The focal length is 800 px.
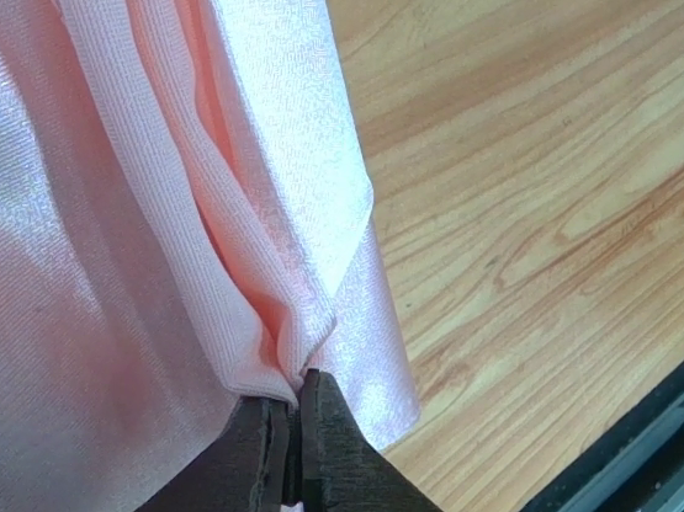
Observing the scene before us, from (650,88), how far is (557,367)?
0.083 meters

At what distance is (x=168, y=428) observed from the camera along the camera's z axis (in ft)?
0.510

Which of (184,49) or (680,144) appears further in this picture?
(680,144)

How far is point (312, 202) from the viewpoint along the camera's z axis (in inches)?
5.82

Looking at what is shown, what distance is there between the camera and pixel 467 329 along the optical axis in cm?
20.6

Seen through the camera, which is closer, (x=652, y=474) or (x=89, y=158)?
(x=89, y=158)

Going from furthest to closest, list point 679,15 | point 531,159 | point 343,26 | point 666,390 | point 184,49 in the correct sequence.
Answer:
point 666,390 → point 679,15 → point 531,159 → point 343,26 → point 184,49

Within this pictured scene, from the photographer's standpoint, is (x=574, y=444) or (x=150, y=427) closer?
(x=150, y=427)

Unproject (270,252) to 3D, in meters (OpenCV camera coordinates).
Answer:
(-0.013, 0.000, 0.144)

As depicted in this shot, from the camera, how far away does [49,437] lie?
5.51 inches

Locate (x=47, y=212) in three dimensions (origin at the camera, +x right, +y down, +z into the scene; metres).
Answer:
(-0.050, -0.007, 0.133)

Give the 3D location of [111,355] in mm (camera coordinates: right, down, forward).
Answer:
(-43, 18, 145)

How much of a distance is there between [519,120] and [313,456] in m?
0.125

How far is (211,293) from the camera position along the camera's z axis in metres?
0.146

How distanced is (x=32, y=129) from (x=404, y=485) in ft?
0.274

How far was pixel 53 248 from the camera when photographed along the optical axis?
0.134m

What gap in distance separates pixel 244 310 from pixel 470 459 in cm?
9.9

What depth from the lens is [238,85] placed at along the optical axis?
13.8 centimetres

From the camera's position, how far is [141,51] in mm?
134

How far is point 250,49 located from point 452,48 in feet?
0.200

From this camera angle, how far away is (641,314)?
25.4 centimetres

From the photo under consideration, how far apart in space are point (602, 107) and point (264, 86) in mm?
115

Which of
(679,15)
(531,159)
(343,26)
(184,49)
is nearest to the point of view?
(184,49)
